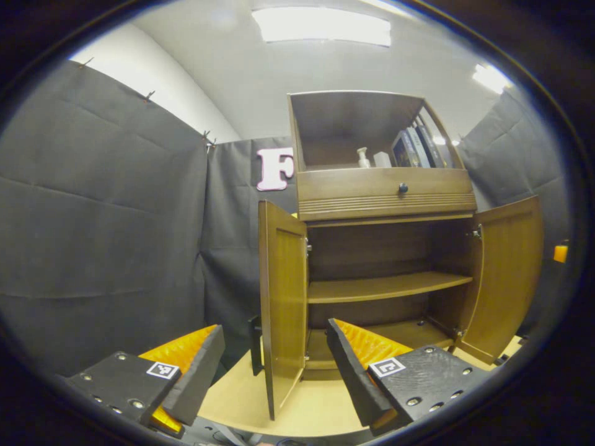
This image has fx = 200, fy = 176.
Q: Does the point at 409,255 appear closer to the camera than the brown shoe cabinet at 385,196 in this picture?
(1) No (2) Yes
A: (1)
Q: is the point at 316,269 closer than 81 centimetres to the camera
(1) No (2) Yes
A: (2)
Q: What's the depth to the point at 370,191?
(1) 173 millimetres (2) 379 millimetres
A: (2)
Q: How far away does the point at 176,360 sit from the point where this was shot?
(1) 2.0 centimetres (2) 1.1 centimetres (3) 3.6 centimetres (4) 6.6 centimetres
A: (4)
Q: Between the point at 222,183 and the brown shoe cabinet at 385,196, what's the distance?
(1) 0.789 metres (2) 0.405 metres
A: (1)
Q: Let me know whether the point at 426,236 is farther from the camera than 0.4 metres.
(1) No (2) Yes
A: (2)
